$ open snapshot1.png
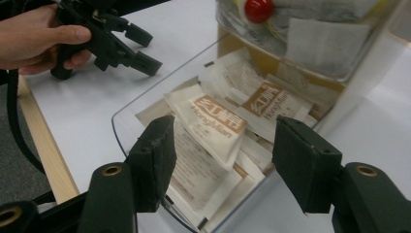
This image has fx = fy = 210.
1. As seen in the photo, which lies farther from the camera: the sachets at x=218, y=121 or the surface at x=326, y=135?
The surface at x=326, y=135.
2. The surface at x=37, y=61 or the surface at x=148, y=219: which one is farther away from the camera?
The surface at x=37, y=61.
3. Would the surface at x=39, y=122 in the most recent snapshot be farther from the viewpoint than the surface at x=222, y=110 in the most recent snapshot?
Yes.
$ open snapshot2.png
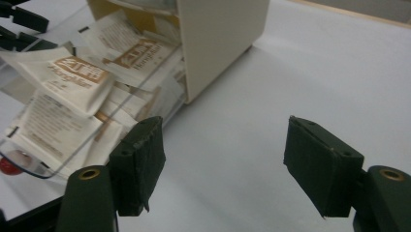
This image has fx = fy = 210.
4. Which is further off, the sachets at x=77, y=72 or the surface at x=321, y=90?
The surface at x=321, y=90.
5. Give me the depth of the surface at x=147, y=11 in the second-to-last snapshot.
Approximately 44.5cm.
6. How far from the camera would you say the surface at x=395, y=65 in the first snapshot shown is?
Approximately 31.0cm.
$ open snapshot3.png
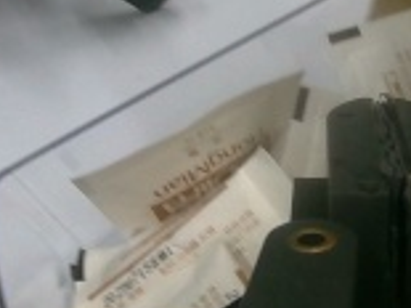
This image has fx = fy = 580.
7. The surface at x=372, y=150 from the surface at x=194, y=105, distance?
Approximately 15.2cm.
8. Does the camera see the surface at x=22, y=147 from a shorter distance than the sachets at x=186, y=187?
No.
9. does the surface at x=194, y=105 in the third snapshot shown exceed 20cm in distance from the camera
Yes.
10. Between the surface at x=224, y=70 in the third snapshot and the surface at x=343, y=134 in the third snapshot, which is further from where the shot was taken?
The surface at x=224, y=70 in the third snapshot.
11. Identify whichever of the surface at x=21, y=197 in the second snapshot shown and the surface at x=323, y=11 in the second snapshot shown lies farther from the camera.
The surface at x=323, y=11 in the second snapshot shown.
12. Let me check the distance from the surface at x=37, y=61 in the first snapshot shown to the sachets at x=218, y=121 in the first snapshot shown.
Approximately 25.3cm.
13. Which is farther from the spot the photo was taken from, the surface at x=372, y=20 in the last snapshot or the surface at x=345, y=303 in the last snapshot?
The surface at x=372, y=20 in the last snapshot.
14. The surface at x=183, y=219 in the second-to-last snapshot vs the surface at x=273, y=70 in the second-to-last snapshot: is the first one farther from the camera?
No.
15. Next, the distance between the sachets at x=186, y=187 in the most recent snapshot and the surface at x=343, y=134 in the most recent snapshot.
Approximately 8.4cm.
